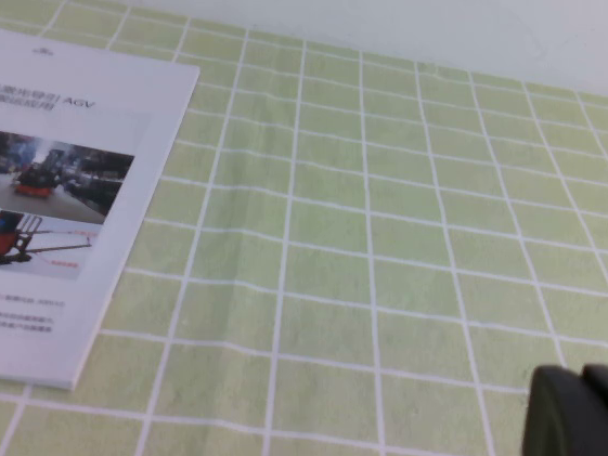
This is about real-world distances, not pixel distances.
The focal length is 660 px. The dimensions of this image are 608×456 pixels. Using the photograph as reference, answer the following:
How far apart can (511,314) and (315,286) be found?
10.6 cm

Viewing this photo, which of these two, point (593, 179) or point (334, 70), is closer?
point (593, 179)

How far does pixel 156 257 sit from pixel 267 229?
64mm

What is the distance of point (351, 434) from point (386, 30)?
0.375 m

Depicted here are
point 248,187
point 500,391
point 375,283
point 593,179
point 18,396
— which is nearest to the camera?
point 18,396

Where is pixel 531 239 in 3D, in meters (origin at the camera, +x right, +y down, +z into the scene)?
(0.140, 0.007, 0.402)

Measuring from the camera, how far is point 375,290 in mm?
342

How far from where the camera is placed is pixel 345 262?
0.354 m

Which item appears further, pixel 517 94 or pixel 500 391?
pixel 517 94

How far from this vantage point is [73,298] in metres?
0.299

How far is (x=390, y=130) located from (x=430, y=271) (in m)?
0.143

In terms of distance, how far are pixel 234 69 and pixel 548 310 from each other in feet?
0.920

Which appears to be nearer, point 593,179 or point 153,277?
point 153,277

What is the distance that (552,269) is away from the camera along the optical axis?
1.264 feet

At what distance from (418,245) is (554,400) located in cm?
27.8

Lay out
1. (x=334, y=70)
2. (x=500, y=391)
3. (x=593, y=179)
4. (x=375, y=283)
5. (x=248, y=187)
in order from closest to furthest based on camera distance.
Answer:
(x=500, y=391), (x=375, y=283), (x=248, y=187), (x=593, y=179), (x=334, y=70)

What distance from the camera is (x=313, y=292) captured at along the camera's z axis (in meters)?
0.332

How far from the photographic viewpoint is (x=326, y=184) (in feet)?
1.328

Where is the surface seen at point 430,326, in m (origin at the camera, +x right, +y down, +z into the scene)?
(0.064, 0.050, 0.330)

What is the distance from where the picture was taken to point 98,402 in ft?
0.862

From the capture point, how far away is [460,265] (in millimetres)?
371

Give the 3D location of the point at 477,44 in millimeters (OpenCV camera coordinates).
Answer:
(145, -154, 554)

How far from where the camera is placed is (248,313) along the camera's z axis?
313 millimetres
